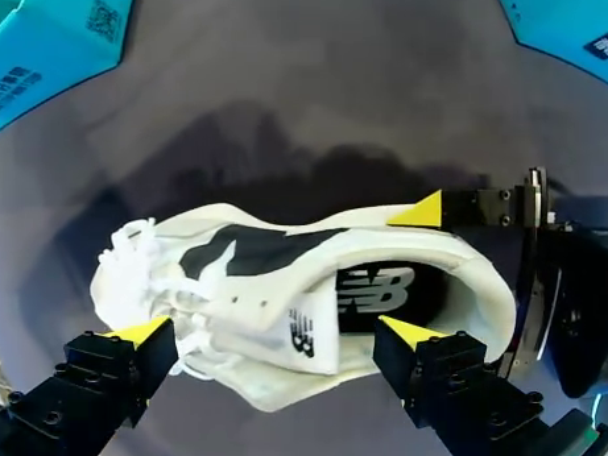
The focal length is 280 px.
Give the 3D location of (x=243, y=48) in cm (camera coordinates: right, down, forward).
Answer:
(-4.8, -15.1, 19.5)

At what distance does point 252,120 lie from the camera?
0.668ft

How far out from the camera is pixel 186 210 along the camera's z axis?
216mm

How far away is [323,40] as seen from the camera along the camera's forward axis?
0.624 ft

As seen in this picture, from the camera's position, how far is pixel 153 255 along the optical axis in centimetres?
15.6

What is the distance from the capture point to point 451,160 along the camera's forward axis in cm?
19.6

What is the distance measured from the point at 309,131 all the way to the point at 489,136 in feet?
0.513

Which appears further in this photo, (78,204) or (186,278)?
(78,204)

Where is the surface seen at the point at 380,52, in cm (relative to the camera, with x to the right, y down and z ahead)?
(6.6, -14.1, 18.8)

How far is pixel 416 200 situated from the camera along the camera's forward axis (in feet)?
0.665

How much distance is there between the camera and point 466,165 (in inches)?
7.70

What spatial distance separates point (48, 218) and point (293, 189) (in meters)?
0.300

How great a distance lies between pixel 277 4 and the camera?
0.614ft

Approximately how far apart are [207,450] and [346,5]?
50.6cm

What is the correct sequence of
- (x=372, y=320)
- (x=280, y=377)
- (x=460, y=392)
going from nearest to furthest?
(x=460, y=392)
(x=280, y=377)
(x=372, y=320)

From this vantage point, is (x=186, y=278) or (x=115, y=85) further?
(x=115, y=85)

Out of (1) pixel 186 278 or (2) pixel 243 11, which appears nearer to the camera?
(1) pixel 186 278

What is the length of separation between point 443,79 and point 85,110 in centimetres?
35.2

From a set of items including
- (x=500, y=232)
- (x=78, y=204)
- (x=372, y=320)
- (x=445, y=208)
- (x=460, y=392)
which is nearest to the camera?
(x=460, y=392)

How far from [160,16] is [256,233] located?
246 millimetres

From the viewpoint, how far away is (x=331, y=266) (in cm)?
11.8

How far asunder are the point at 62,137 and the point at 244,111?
0.746 feet

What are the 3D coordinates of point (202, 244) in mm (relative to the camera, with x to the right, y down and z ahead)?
(-62, 11, 164)
